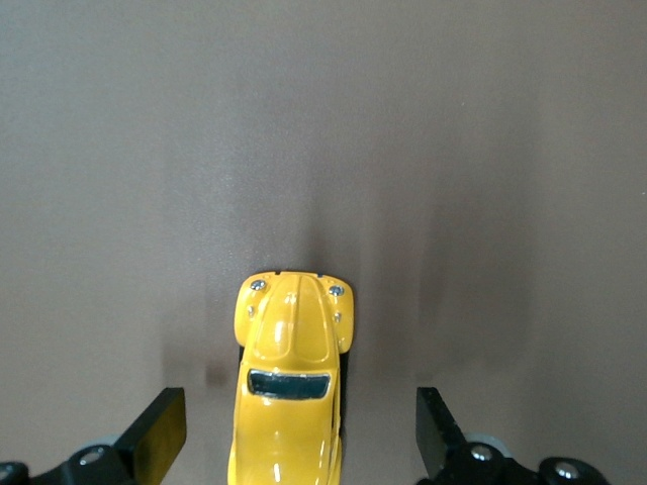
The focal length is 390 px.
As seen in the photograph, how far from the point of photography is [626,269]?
0.174 m

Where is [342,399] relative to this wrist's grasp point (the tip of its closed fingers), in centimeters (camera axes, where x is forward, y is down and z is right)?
(1.1, 0.6, 1.7)

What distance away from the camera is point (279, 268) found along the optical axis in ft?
0.566

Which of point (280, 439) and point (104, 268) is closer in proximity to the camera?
point (280, 439)

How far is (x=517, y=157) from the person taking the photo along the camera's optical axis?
171 mm

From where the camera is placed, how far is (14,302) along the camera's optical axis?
17.2 centimetres

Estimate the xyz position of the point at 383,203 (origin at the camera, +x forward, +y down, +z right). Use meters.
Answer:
(0.172, -0.019, 0.025)

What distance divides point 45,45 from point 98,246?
8.9 cm

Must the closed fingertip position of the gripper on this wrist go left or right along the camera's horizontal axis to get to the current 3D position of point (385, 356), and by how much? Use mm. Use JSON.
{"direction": "right", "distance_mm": 37}

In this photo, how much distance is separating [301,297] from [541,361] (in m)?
0.114

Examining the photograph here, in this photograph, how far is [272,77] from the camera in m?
0.169

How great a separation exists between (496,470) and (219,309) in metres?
0.121

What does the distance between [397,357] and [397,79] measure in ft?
0.401

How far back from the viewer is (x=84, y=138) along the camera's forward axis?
6.66 inches

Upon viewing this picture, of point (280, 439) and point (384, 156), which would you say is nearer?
point (280, 439)

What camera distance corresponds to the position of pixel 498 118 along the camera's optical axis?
17.1cm

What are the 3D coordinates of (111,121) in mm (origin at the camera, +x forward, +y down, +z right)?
(169, -54, -93)

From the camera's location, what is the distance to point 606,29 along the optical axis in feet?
0.556

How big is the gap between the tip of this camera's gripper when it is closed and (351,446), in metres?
0.037

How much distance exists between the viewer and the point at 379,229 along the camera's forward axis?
172mm

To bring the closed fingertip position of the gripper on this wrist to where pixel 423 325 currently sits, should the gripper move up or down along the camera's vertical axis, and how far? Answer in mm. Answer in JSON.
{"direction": "up", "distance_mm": 27}

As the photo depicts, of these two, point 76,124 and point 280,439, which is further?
point 76,124

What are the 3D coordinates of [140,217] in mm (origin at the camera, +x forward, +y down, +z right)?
(171, -13, -82)

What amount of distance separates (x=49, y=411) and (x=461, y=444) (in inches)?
6.91
